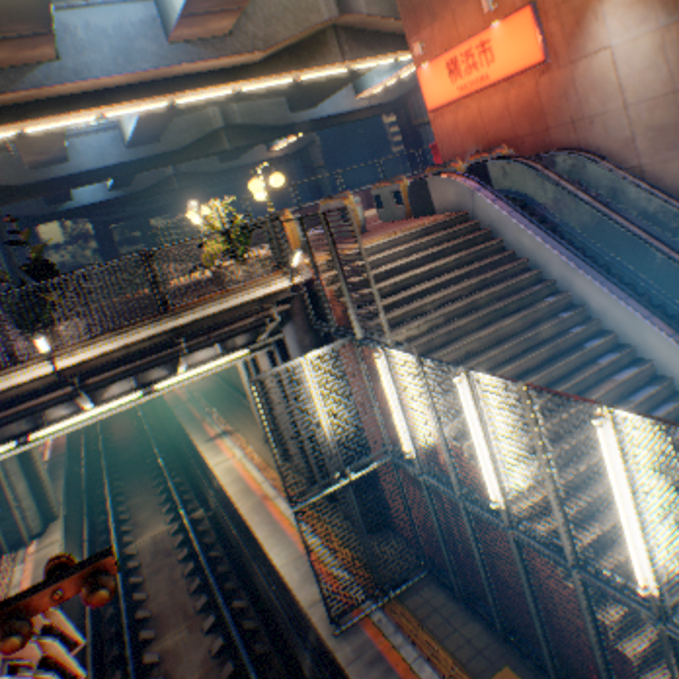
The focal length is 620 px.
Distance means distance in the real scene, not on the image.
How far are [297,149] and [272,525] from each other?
6060 centimetres

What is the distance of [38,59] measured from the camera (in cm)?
1961

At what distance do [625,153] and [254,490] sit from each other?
45.9 feet

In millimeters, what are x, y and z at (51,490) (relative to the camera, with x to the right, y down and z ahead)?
(-8990, 4573, 23118)

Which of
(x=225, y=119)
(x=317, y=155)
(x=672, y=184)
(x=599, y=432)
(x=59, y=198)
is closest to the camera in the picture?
(x=599, y=432)

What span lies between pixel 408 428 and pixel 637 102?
382 inches

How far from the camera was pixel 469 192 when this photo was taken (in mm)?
13931

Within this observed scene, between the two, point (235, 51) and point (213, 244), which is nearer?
point (213, 244)

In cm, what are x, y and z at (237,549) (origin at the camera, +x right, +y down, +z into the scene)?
(-265, 568, 1951)

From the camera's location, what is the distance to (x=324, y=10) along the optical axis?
2244cm

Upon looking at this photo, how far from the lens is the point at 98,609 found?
19.6 metres

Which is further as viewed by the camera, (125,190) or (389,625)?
(125,190)

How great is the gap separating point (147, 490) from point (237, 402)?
189 inches

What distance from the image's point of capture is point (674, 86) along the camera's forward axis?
12462mm

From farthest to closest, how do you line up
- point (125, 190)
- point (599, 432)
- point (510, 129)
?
point (125, 190) > point (510, 129) > point (599, 432)

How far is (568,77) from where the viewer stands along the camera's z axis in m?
15.2

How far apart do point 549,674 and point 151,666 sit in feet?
32.3

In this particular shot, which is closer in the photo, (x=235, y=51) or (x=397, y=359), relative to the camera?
(x=397, y=359)

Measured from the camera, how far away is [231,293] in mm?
13082

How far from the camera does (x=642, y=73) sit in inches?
514

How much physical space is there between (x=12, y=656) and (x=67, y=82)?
67.1ft

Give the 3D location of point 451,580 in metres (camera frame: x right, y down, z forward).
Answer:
(2.17, 4.32, 12.15)

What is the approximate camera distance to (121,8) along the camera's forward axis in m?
20.2
